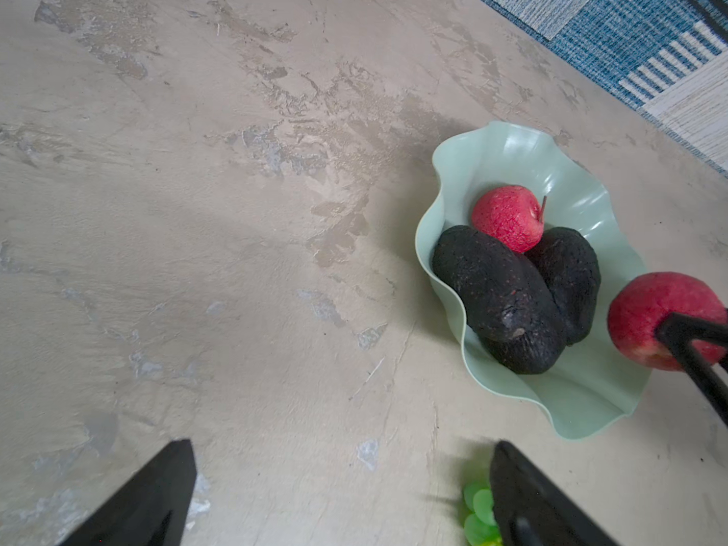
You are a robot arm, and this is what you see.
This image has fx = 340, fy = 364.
Q1. Can you tell me the distance from the gripper's fingers to the red apple at [659, 294]?
A1. 0.240 meters

Q2. How big is the gap between the gripper tips and the pale green fruit bowl at [591, 390]?
A2. 0.256 meters

